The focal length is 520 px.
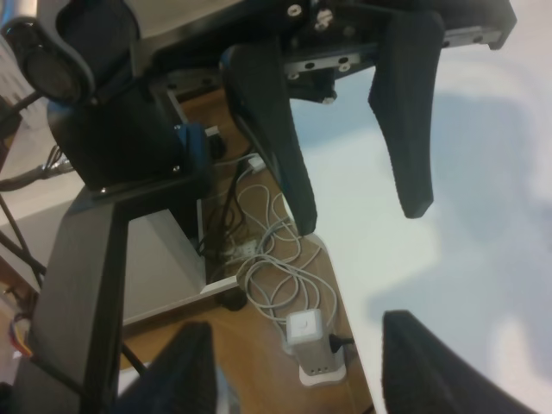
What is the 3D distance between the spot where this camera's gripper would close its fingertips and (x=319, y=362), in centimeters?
84.3

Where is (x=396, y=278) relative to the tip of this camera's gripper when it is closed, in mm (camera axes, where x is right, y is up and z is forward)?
(84, -19, 257)

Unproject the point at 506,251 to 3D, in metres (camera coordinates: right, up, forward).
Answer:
(0.162, -0.029, 0.366)

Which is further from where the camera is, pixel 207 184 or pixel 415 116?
pixel 207 184

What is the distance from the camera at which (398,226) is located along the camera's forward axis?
41.1 centimetres

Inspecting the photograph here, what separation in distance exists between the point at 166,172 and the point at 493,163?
0.890 ft

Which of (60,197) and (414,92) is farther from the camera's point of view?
(60,197)

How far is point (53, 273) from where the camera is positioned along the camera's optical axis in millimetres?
383

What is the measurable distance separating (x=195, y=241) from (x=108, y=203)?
2.283ft

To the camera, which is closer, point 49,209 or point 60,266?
point 60,266

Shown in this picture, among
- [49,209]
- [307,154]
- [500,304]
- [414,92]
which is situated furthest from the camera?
[49,209]

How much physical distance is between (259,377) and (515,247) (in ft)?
2.30

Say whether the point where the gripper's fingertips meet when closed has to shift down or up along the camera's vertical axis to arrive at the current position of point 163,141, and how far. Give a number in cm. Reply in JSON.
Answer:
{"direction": "up", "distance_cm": 8.7}

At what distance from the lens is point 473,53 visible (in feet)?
1.79

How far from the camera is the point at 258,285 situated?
3.679 ft

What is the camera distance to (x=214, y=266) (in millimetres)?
1184

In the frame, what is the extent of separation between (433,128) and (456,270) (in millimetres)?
166

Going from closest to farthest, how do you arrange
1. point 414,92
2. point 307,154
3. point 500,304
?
point 414,92 → point 500,304 → point 307,154

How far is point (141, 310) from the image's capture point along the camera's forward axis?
1.10 metres

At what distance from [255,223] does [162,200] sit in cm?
81.1

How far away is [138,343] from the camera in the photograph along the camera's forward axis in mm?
1126

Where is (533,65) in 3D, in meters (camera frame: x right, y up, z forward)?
(0.248, 0.138, 0.502)

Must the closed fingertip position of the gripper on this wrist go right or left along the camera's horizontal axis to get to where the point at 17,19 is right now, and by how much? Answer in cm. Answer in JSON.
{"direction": "left", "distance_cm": 15.6}

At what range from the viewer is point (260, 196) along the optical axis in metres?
1.32

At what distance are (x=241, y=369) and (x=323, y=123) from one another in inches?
24.21

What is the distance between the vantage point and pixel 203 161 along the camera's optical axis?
453 mm

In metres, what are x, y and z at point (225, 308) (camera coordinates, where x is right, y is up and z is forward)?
(-0.104, -0.210, 1.112)
